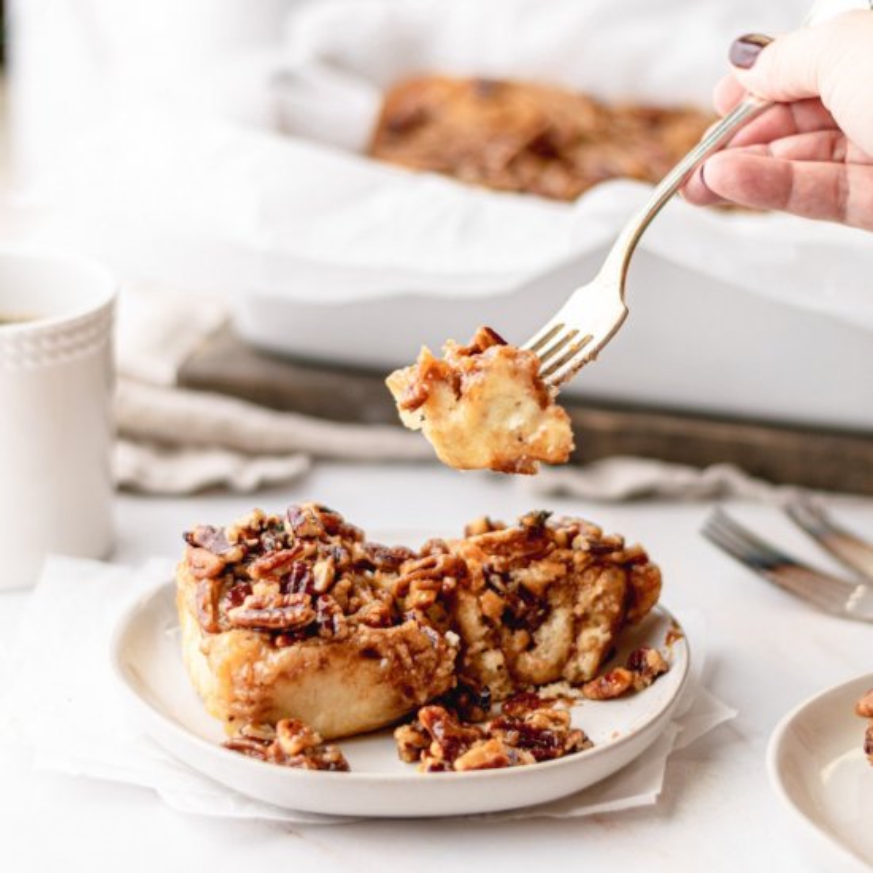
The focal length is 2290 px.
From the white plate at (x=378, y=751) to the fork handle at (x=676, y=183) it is 0.196 meters.
